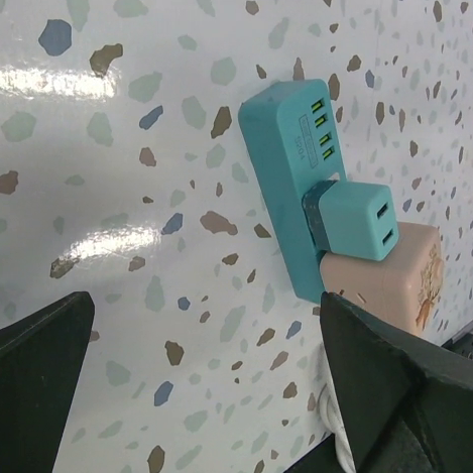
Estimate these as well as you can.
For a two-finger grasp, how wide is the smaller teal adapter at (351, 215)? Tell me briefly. Probably around 0.051 metres.
